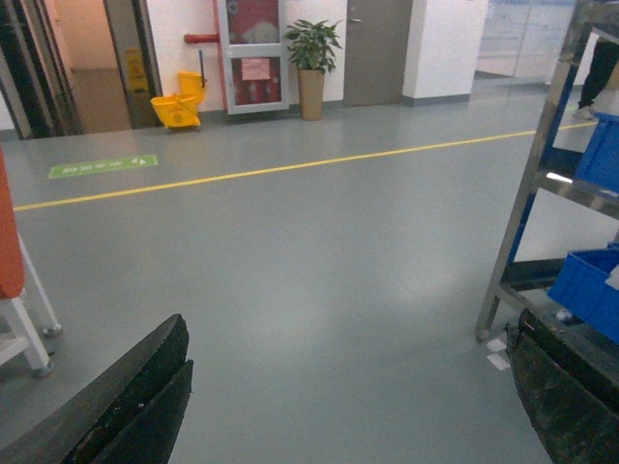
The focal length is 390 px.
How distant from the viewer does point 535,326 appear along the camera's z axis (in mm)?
91

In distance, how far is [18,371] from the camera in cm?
131.5

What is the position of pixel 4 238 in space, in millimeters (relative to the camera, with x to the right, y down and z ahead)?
(-798, -9, 982)

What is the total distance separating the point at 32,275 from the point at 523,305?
5.361 feet

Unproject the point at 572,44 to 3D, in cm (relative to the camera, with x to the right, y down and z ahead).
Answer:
(62.4, -48.7, 95.7)

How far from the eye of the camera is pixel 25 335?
47.51 inches

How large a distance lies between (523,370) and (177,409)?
0.084 metres

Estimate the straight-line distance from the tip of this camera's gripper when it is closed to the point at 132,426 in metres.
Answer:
0.053

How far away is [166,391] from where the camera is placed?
86 millimetres

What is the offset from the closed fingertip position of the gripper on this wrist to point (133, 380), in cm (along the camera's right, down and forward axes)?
(-4.5, 0.4, -2.5)

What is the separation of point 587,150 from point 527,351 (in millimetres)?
1165

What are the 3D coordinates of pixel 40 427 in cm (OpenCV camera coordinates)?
(-4.9, 3.3, 6.8)

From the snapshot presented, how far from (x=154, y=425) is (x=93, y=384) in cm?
1.6

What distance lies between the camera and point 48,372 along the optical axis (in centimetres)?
131.3

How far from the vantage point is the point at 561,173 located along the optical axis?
3.699 ft

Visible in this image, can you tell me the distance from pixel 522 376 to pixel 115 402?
9.1 cm

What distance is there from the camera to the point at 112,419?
7.1cm

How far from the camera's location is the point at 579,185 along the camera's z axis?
40.41 inches

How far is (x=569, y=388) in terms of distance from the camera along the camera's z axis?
7.7cm

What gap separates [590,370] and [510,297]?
4.417ft
